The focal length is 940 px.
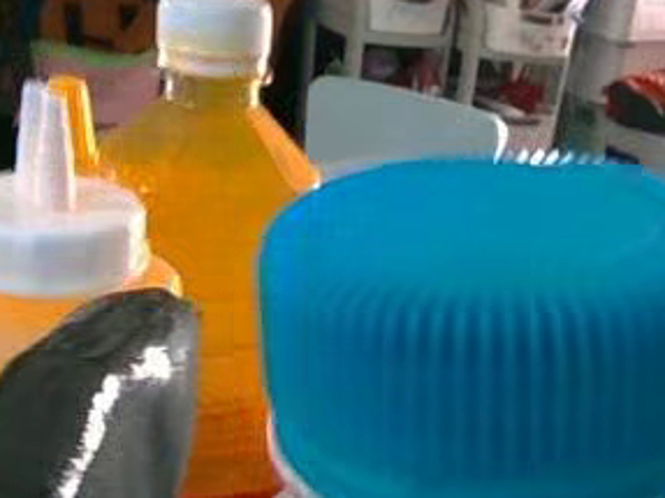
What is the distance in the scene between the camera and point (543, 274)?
0.06m

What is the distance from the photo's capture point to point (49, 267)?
7.32 inches

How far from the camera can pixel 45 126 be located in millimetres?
190

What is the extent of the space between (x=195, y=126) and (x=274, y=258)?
0.19 metres

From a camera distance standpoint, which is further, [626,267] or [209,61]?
[209,61]

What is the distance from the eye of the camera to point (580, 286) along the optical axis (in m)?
0.06

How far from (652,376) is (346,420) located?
21 mm

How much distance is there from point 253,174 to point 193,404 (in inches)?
6.36

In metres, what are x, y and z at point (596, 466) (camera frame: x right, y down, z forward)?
(0.018, 0.015, 0.063)

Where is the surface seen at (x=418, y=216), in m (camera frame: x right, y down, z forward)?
(0.007, -0.002, 0.071)

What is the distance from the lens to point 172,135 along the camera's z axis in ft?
0.84

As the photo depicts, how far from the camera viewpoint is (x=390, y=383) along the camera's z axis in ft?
0.21

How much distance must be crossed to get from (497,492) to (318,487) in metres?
0.01

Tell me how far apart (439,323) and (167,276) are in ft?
0.49

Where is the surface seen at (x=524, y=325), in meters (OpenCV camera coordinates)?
(0.013, 0.005, 0.060)

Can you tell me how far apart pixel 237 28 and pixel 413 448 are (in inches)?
8.13

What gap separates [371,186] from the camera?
0.253ft

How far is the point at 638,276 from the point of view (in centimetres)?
6.3

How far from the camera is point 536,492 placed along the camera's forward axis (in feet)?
0.21
